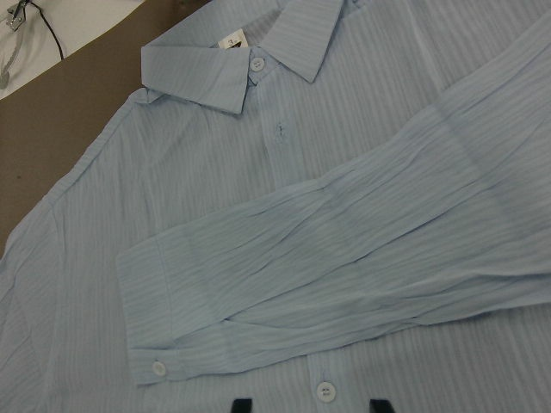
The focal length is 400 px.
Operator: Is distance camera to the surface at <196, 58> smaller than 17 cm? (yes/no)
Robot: no
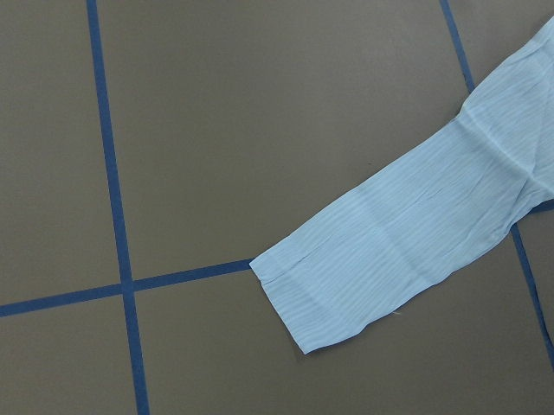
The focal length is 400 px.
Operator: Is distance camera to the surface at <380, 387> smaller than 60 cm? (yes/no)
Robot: yes
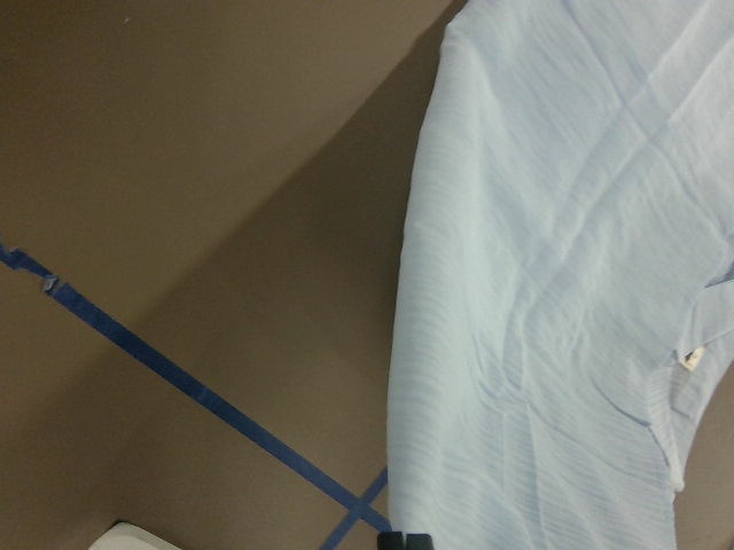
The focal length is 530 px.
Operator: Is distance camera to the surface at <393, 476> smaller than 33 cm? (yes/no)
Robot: yes
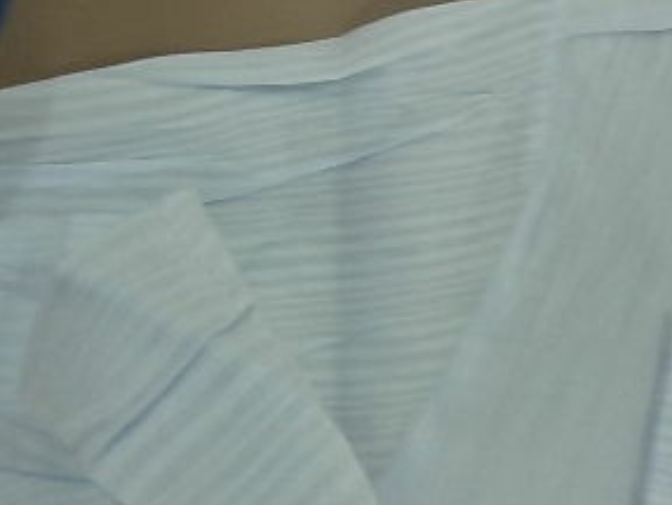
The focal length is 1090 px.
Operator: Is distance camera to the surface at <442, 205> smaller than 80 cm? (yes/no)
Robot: yes
